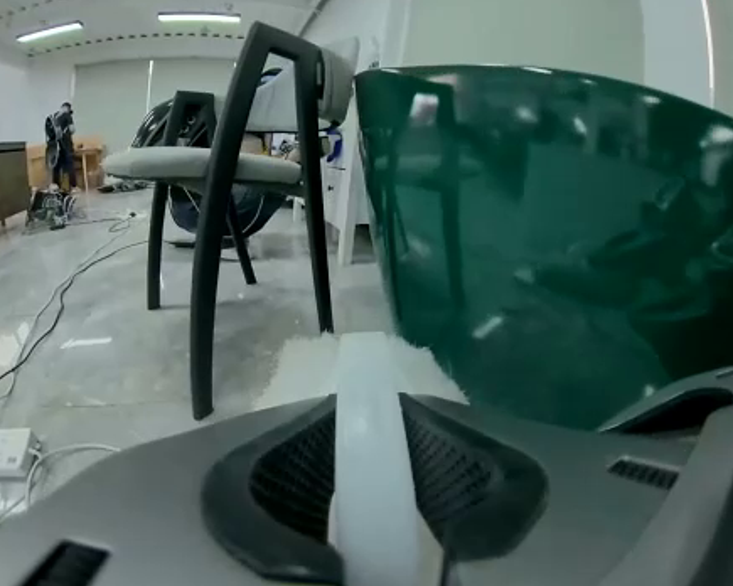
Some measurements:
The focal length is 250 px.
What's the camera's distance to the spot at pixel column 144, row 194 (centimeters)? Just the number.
237
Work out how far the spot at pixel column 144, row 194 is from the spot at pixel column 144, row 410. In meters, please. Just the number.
3.35
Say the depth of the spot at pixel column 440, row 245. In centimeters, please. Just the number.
35
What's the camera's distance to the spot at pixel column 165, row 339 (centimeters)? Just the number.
54
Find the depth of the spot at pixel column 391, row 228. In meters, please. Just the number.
0.41
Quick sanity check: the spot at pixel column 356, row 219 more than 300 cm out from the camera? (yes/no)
no
